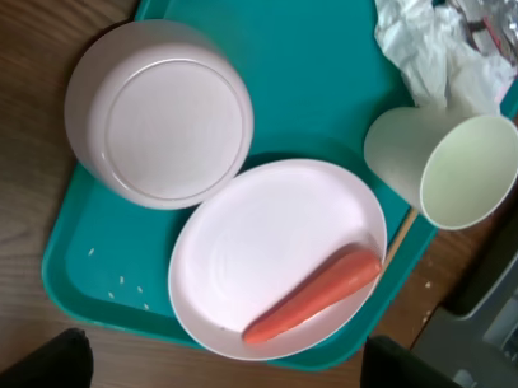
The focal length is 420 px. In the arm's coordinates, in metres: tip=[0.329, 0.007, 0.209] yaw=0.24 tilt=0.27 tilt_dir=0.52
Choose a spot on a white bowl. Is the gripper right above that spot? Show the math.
White bowl: pixel (157, 96)
Where the gripper would land: (155, 164)
Gap right in the picture ≈ 0.003 m
Gap up in the picture ≈ 0.038 m
Picture right, in the arm's axes = (cos(yaw), sin(yaw)) = (cos(0.24), sin(0.24)) = (0.971, 0.238)
Picture up, in the arm's axes = (-sin(yaw), cos(yaw)) = (-0.238, 0.971)
Move = gap right × picture right + gap up × picture up = 0.003 × (0.971, 0.238) + 0.038 × (-0.238, 0.971) = (-0.006, 0.038) m
New position = tip + move = (0.329, 0.007) + (-0.006, 0.038) = (0.323, 0.045) m
Length of the move = √((-0.006)² + 0.038²) = 0.038 m
Lined up (within 0.02 m)? 0.038 ≥ 0.02, so no
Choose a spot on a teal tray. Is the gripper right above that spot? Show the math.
Teal tray: pixel (290, 31)
Where the gripper would land: (155, 164)
Gap right in the picture ≈ 0.101 m
Gap up in the picture ≈ 0.073 m
Picture right, in the arm's axes = (cos(yaw), sin(yaw)) = (cos(0.24), sin(0.24)) = (0.971, 0.238)
Picture up, in the arm's axes = (-sin(yaw), cos(yaw)) = (-0.238, 0.971)
Move = gap right × picture right + gap up × picture up = 0.101 × (0.971, 0.238) + 0.073 × (-0.238, 0.971) = (0.081, 0.095) m
New position = tip + move = (0.329, 0.007) + (0.081, 0.095) = (0.410, 0.102) m
Length of the move = √(0.081² + 0.095²) = 0.125 m
Lined up (within 0.02 m)? 0.125 ≥ 0.02, so no
